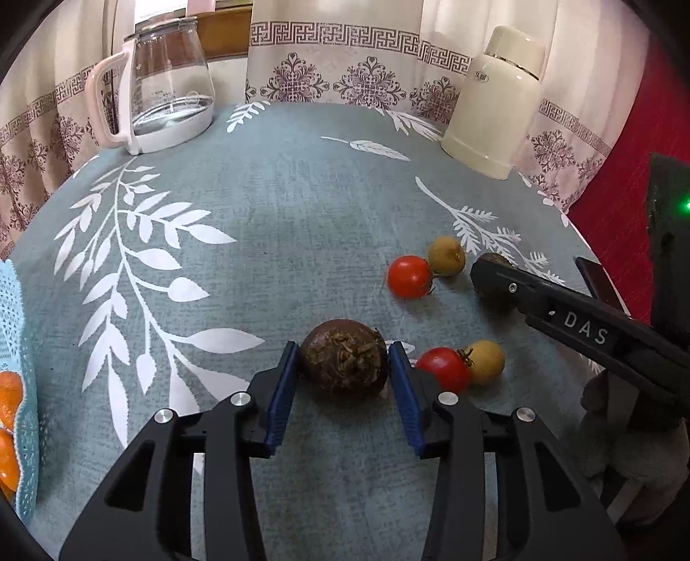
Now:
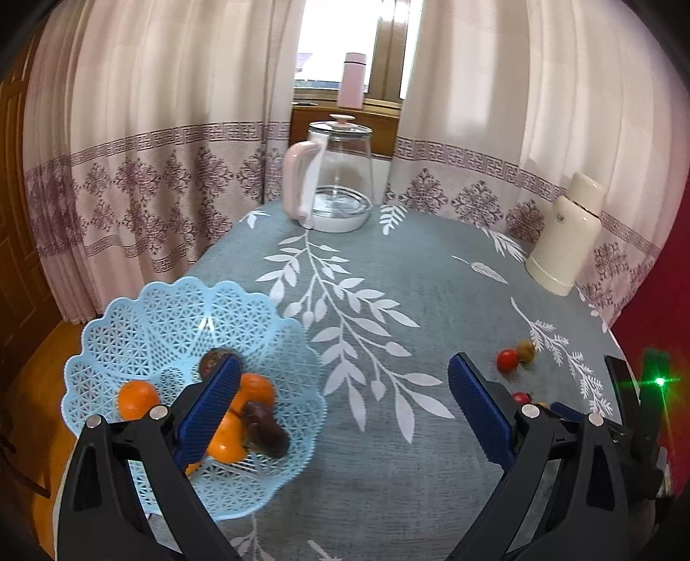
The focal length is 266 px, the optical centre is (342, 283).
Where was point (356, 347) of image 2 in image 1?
[129, 299]
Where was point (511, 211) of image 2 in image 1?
[416, 90]
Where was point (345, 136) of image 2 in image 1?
[158, 31]
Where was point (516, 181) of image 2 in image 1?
[418, 52]
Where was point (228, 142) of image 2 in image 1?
[74, 97]
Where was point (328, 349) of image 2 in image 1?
[96, 311]
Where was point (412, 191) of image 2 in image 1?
[279, 82]
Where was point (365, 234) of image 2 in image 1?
[202, 139]
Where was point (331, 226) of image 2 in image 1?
[159, 142]
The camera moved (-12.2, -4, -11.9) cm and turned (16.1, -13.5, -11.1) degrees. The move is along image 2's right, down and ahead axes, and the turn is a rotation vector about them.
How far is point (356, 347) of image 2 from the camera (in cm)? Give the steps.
Same point in image 1: (129, 299)
Lens distortion: too large to triangulate
Estimated depth: about 27.2 cm
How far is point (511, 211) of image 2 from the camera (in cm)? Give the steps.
Same point in image 1: (416, 90)
Lens distortion: too large to triangulate
Estimated depth: about 58.4 cm
